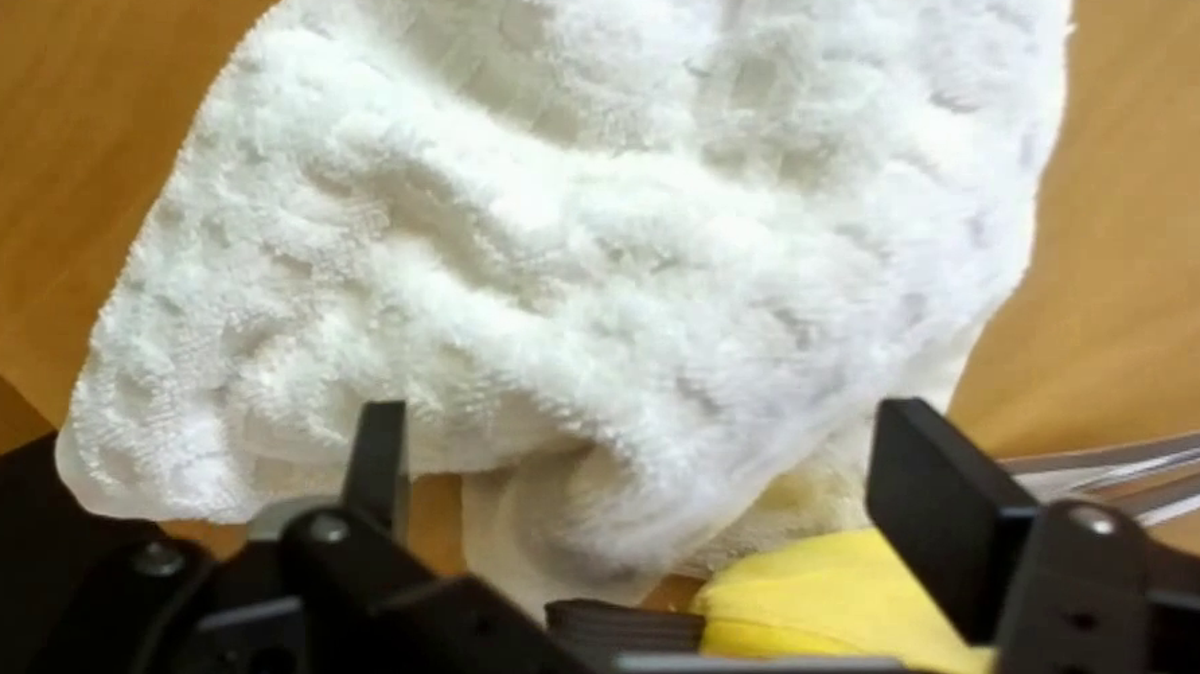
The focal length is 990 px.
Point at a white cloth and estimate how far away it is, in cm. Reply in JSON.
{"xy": [602, 190], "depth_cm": 18.7}
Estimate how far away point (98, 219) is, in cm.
26.5
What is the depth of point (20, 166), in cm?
26.2
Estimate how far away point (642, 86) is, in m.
0.196
